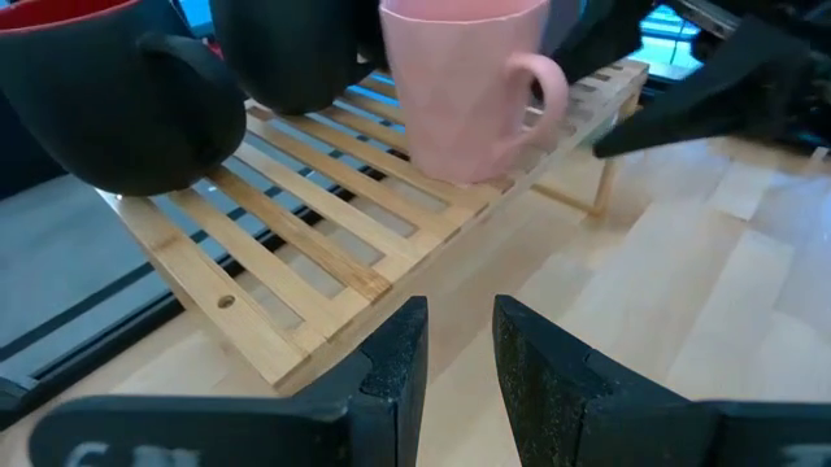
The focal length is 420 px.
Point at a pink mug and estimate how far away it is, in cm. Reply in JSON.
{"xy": [464, 84], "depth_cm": 21.0}
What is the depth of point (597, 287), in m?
0.41
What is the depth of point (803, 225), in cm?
44.3
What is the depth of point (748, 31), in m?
0.17
